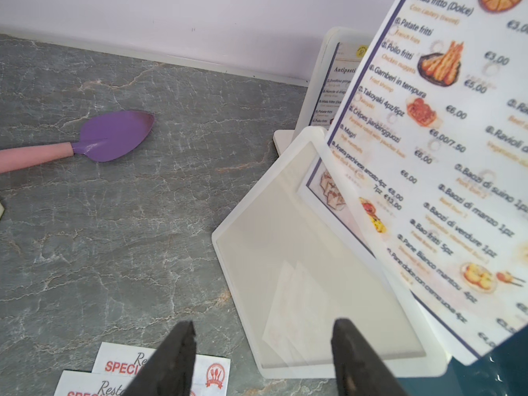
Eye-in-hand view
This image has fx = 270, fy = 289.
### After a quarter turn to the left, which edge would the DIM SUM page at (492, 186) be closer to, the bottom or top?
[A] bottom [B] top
B

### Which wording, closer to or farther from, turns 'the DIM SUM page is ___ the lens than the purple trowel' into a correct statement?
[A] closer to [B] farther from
A

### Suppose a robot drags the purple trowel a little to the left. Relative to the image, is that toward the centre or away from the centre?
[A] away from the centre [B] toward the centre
A

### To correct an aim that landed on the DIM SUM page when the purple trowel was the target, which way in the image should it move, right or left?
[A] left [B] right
A

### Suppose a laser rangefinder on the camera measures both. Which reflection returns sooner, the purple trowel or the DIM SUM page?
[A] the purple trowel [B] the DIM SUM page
B

